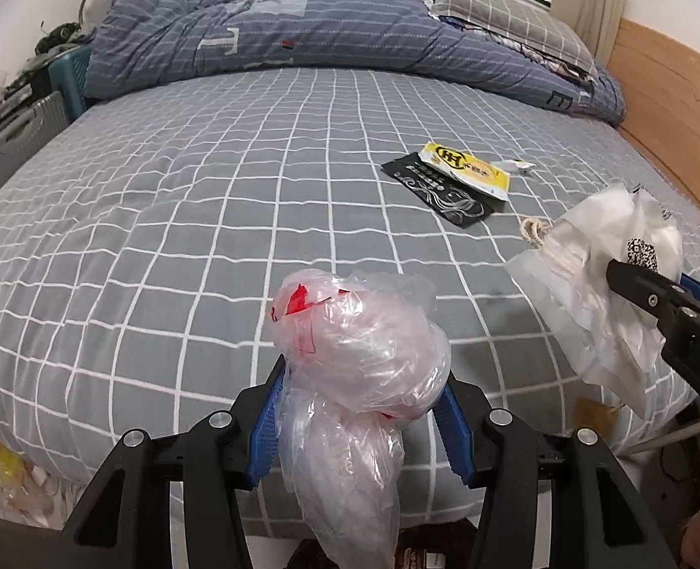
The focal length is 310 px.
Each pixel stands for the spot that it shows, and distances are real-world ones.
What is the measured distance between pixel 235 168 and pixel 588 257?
13.04 inches

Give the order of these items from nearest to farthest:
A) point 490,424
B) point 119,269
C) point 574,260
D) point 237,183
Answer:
1. point 490,424
2. point 574,260
3. point 119,269
4. point 237,183

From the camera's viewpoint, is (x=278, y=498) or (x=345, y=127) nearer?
(x=278, y=498)

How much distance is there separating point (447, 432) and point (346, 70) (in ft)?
2.986

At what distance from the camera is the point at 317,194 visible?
28.5 centimetres

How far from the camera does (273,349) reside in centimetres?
17.6

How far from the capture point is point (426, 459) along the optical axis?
146 millimetres

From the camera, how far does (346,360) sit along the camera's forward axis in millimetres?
77

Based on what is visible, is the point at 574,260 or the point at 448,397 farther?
the point at 574,260

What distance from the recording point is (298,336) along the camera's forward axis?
81mm

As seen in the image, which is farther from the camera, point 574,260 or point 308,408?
point 574,260

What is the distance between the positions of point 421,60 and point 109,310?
0.928 metres

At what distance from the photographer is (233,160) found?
0.320 m

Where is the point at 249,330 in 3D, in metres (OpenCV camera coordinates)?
(-0.063, 0.029, 0.184)

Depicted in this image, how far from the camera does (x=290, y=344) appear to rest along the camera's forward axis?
0.084 meters

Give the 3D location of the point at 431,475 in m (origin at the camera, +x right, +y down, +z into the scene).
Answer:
(0.045, 0.107, 0.143)

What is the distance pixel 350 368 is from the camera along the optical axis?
0.077 m

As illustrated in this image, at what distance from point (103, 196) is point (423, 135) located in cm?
44.9

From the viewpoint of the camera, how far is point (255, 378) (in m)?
0.163

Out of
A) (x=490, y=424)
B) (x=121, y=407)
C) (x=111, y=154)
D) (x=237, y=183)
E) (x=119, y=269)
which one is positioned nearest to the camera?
(x=490, y=424)

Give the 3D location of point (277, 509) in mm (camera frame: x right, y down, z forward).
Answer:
(-41, 125, 134)

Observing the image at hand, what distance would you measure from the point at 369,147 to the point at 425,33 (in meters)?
0.633

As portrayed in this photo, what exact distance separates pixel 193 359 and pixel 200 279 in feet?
0.219
